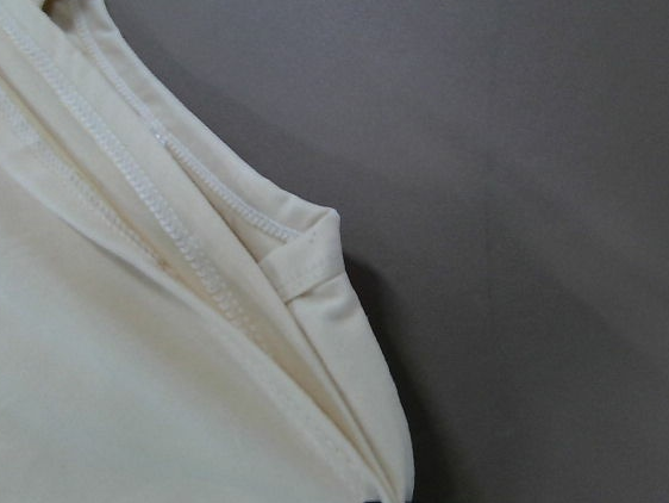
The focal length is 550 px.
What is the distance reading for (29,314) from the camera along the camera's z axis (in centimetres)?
21.8

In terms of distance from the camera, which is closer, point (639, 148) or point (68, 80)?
point (639, 148)

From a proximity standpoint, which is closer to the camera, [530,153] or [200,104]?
[530,153]

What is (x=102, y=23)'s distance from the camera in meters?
0.230

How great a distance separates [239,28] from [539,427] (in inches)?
7.49

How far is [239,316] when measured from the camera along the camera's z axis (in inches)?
7.27

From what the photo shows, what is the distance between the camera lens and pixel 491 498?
0.638 ft

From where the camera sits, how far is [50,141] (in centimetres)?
21.5

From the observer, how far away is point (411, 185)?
20.4 centimetres

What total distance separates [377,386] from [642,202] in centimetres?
10.9

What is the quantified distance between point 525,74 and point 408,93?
0.042 m

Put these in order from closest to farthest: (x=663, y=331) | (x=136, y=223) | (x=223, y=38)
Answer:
(x=663, y=331)
(x=136, y=223)
(x=223, y=38)

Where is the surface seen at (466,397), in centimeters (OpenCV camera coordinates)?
(4.7, 5.2, 19.7)

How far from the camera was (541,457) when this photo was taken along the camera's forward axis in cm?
19.1

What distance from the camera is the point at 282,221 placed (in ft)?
0.635

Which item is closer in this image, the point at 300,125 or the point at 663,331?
the point at 663,331

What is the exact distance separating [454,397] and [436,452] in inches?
0.82

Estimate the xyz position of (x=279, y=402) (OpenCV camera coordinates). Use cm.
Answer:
(-1.8, 4.8, 17.9)

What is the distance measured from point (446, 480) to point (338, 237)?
3.77 inches

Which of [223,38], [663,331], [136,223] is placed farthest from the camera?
[223,38]

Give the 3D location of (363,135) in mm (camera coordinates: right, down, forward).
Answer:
(11, -44, 209)

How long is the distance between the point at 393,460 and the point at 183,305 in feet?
0.289

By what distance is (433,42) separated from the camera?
7.99 inches
